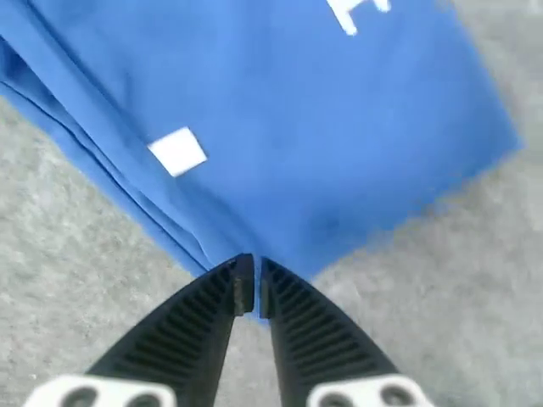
the small white tag near (176, 151) depth from viewpoint (mm)	162
the blue shirt near (298, 127) depth (from camera) (mm)	163
nearer item, point (393, 142) vs point (494, 326)	point (393, 142)
